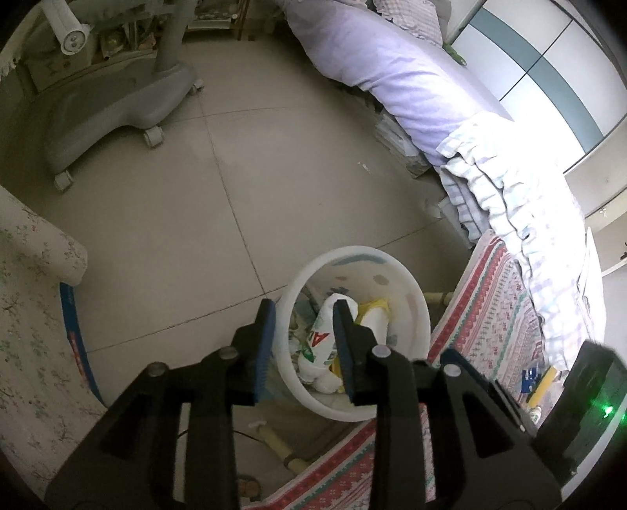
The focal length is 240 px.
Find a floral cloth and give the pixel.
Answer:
(28,314)

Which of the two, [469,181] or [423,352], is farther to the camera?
[469,181]

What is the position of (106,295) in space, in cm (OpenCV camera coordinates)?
(-43.4, 10.7, 39.1)

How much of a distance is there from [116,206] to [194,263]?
0.27m

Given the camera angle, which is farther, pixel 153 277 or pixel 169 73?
pixel 169 73

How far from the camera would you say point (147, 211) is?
48.9cm

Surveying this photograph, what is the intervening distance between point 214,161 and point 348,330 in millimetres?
624

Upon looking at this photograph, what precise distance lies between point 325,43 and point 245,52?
0.46m

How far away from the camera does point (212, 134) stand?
62.9cm

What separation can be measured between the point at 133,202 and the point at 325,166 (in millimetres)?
559

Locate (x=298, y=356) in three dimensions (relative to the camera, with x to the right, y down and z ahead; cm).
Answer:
(-0.7, 12.8, 26.1)

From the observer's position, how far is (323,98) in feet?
2.85

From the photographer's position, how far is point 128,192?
0.48 meters

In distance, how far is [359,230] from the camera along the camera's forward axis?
2.177 ft

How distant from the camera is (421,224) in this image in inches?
30.22

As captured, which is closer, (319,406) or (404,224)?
(319,406)

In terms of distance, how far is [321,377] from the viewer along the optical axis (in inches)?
10.26

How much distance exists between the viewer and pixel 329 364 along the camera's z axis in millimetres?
262
